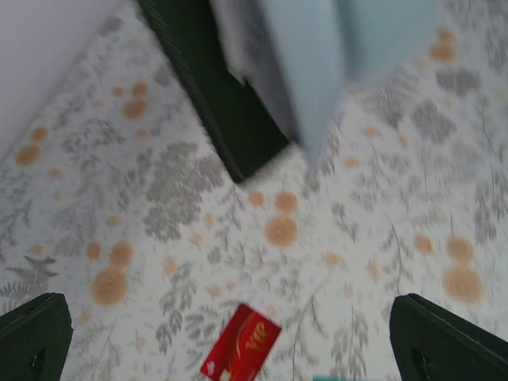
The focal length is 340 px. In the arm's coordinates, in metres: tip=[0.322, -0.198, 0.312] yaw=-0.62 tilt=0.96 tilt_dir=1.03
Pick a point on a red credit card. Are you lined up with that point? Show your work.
Red credit card: pixel (238, 355)
Going straight down, the gripper lands at: (265, 364)
Offset right in the picture ≈ -0.028 m
Offset up in the picture ≈ 0.010 m
Picture right, in the arm's axes = (cos(yaw), sin(yaw)) = (cos(-0.62), sin(-0.62)) = (0.814, -0.581)
Picture up, in the arm's axes = (-sin(yaw), cos(yaw)) = (0.581, 0.814)
Move = offset right · picture right + offset up · picture up = -0.028 · (0.814, -0.581) + 0.010 · (0.581, 0.814) = (-0.017, 0.024) m
New position = tip + move = (0.322, -0.198) + (-0.017, 0.024) = (0.305, -0.174) m
Length of the move = √((-0.017)² + 0.024²) = 0.029 m
Lined up (within 0.02 m)? 0.029 ≥ 0.02, so no
